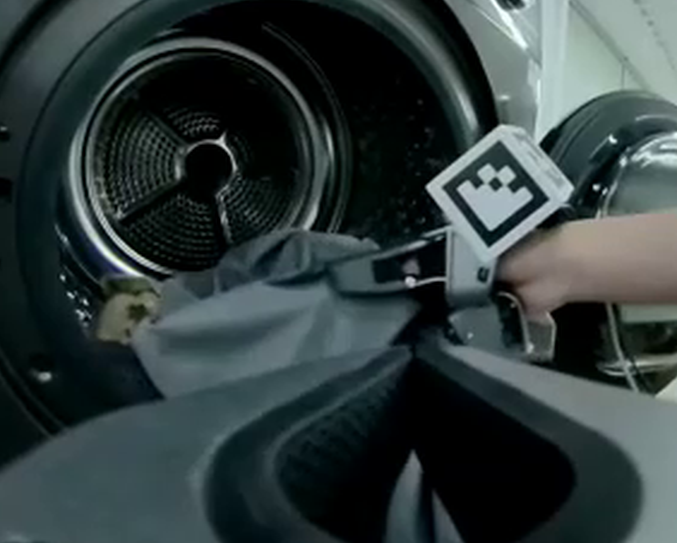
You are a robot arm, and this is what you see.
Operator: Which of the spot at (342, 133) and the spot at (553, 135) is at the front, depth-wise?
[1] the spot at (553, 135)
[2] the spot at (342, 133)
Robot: 1
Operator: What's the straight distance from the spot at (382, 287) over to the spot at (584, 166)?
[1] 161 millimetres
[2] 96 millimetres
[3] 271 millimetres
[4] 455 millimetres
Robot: 3
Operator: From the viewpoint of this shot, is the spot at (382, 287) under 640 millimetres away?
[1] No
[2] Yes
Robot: 2
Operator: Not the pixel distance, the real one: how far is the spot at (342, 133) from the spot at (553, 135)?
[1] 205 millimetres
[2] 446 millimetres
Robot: 2
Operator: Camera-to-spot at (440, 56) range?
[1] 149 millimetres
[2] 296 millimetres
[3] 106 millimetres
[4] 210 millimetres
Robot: 2
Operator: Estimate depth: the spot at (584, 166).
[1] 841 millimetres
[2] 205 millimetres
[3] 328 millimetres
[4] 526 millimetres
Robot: 3
